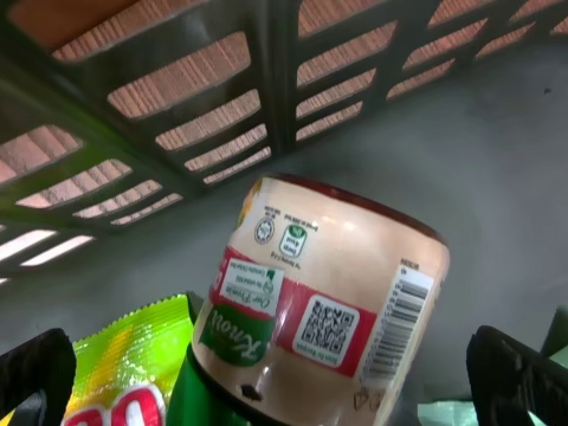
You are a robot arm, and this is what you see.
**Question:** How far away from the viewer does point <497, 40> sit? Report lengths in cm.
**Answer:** 13.3 centimeters from the camera.

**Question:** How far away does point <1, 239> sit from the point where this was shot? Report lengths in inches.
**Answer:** Close to 4.0 inches.

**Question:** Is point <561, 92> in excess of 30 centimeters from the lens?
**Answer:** no

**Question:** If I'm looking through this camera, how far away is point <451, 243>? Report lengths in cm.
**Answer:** Depth: 16.2 centimeters.

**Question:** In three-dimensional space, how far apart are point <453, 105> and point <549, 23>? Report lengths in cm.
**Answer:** Close to 4.0 centimeters.

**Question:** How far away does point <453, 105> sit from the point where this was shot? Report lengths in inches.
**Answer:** 6.3 inches, roughly.

